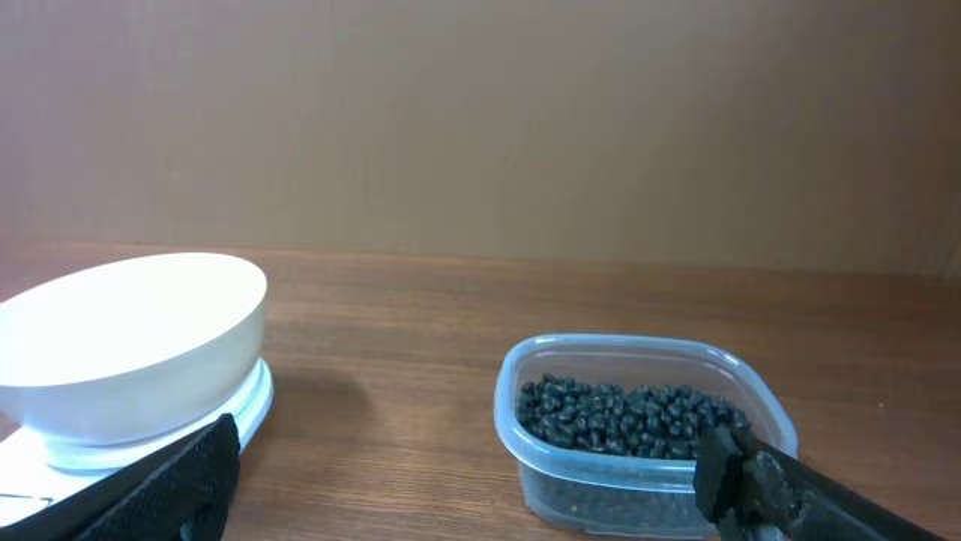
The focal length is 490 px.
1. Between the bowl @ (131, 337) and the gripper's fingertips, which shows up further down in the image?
the gripper's fingertips
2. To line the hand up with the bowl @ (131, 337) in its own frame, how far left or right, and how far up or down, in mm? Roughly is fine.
left by 269 and down by 133
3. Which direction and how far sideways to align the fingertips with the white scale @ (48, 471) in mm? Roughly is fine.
left by 261
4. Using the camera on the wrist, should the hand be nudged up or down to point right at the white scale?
down
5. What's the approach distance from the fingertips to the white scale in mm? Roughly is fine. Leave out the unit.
143
